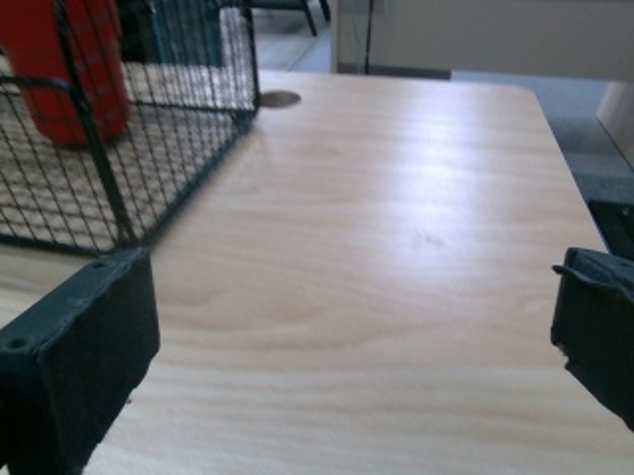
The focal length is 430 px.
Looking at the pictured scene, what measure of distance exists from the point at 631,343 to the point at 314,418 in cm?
12.3

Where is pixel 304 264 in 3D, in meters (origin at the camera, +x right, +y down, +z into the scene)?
(-0.007, 0.015, 0.235)

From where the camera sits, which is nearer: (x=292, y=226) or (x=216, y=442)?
(x=216, y=442)

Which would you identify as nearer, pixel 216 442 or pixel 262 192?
pixel 216 442

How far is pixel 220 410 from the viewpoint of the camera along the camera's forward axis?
170 millimetres

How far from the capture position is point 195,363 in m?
0.19

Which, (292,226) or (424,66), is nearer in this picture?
(292,226)

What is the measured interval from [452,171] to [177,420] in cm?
24.0

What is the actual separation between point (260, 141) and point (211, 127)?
0.05 meters

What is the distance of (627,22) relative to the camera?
51.49 inches

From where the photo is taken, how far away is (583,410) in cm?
16.6

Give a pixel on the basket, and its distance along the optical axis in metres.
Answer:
(98, 149), 0.191 metres

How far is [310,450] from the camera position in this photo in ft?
0.52

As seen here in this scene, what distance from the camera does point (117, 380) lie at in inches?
2.93

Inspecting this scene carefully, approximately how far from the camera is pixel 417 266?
232mm

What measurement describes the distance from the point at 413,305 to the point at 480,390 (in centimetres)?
5.0

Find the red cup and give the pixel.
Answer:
[58, 60]

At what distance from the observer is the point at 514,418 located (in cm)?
16.4

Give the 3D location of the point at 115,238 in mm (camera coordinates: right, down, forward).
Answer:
(-116, 1, 248)
